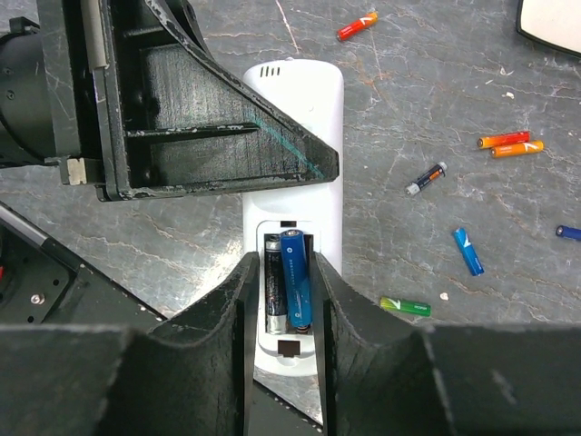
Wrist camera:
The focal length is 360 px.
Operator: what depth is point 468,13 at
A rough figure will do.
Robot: approx. 14 in
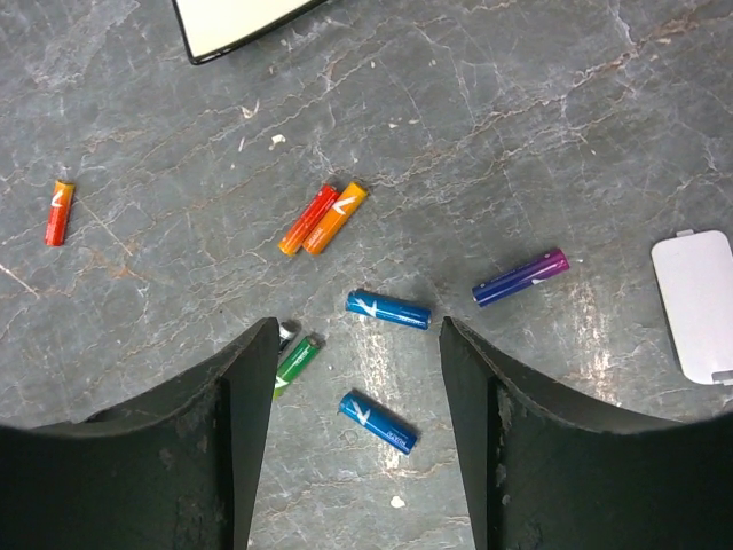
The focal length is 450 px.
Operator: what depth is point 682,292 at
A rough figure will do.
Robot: approx. 7 in
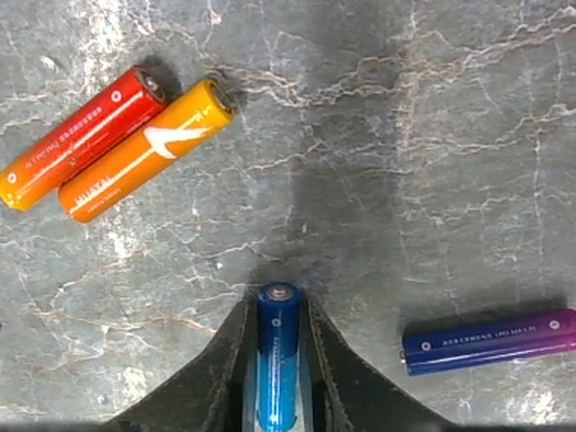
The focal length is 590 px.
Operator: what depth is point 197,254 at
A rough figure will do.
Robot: approx. 6 in
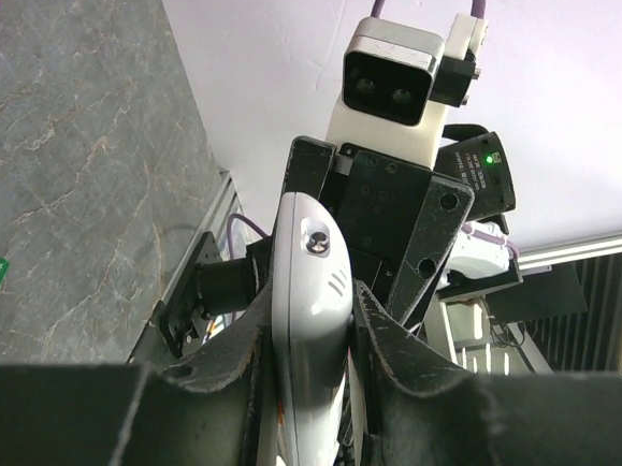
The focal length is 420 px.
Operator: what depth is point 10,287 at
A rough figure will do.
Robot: approx. 10 in
